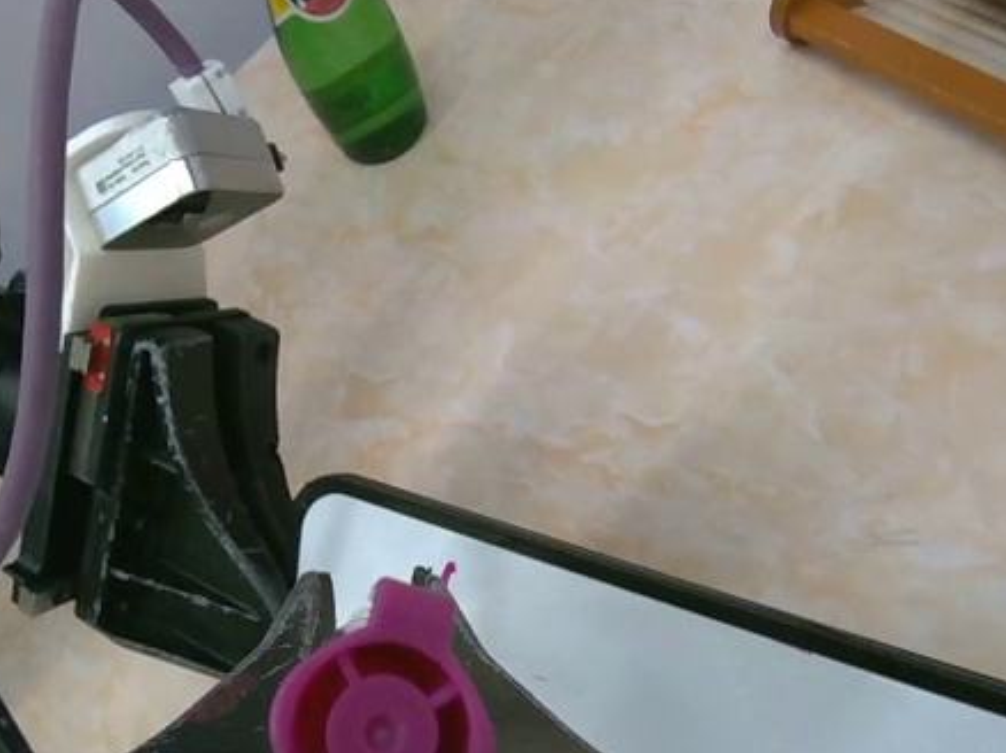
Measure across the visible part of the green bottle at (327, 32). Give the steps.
Physical size ≈ 6.4 cm
Endpoints: (284, 54), (387, 3)
Size in the image = √((387 - 284)² + (54 - 3)²) = 115 px
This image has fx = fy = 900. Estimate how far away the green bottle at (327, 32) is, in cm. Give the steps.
Depth = focal length · physical size / size in the image = 900 · 6.4 / 115 = 50.1 cm
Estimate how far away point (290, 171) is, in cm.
59.3
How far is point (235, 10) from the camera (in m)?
0.71
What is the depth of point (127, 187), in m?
0.24
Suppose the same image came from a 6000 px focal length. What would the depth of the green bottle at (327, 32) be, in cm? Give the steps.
Depth = focal length · physical size / size in the image = 6000 · 6.4 / 115 = 333.9 cm
